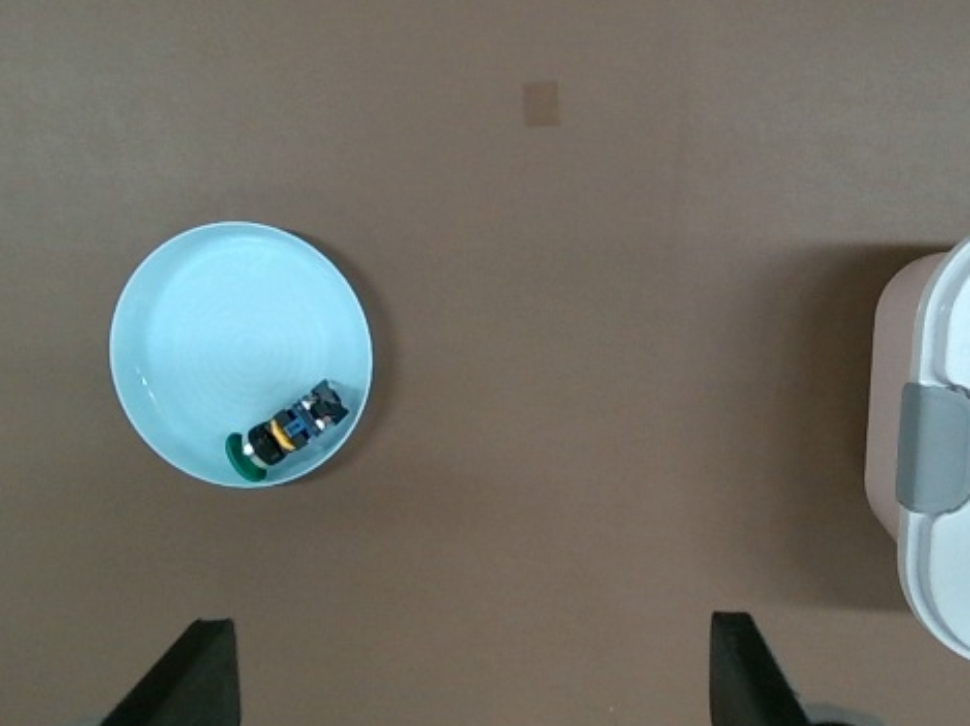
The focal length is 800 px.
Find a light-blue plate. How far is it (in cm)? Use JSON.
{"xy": [236, 317], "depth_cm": 56.1}
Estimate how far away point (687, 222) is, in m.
0.536
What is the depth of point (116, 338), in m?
0.552
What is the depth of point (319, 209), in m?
0.550
